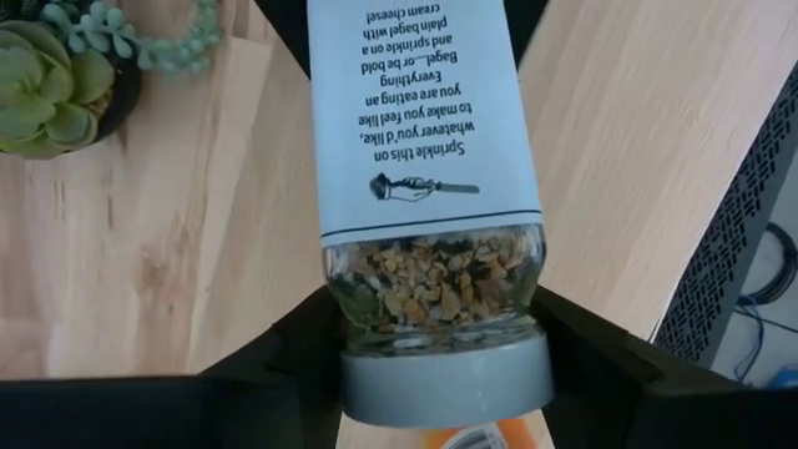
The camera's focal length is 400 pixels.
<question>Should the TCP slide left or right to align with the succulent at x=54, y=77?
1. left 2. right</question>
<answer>1</answer>
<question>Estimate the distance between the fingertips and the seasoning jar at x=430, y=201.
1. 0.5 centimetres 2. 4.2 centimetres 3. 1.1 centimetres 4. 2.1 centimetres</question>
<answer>2</answer>
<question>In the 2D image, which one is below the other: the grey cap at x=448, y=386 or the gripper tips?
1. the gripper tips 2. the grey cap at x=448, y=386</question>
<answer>2</answer>
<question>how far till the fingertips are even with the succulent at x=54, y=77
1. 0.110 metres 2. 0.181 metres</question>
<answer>1</answer>
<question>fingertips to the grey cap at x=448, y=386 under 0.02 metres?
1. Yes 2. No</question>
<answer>2</answer>
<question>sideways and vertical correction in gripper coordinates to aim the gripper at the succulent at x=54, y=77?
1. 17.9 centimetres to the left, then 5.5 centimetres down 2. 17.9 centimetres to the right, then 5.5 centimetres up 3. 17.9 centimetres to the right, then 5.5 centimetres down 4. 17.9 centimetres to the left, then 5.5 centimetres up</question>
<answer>4</answer>
